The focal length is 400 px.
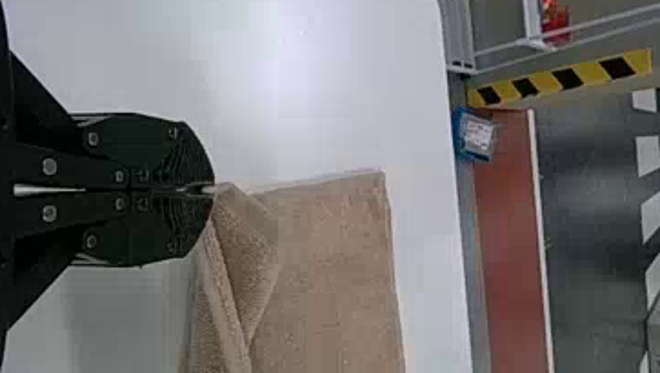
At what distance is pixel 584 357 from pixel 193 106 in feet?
13.825

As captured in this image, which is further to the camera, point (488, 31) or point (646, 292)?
point (646, 292)

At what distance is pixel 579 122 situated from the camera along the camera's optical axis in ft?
11.611

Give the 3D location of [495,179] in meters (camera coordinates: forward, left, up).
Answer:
(2.353, -1.006, 0.044)

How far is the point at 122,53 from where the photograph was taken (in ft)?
0.833

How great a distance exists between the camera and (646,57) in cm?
151.3

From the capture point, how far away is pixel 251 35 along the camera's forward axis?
31.3 cm

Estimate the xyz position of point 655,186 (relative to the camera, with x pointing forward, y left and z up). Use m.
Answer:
(6.074, -5.228, 0.001)

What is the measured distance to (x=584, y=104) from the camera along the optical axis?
3703 millimetres

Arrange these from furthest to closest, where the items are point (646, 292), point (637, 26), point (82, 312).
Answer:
point (646, 292) > point (637, 26) > point (82, 312)

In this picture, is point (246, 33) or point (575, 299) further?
point (575, 299)

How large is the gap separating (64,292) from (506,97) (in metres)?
2.110

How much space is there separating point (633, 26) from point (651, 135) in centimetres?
605.3

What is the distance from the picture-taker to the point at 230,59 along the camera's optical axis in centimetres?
30.0

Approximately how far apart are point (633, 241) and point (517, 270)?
3.584 metres

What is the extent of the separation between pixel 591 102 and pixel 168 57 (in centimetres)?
459.5

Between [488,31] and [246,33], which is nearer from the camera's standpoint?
[246,33]

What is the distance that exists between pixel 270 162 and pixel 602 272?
4.623 meters

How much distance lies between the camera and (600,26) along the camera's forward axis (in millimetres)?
1586

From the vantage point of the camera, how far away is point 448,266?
0.461m

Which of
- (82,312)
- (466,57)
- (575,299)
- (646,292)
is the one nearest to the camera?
(82,312)

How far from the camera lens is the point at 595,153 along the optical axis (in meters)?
3.854

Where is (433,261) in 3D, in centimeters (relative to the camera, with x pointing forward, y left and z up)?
(44.2, -11.8, -8.5)
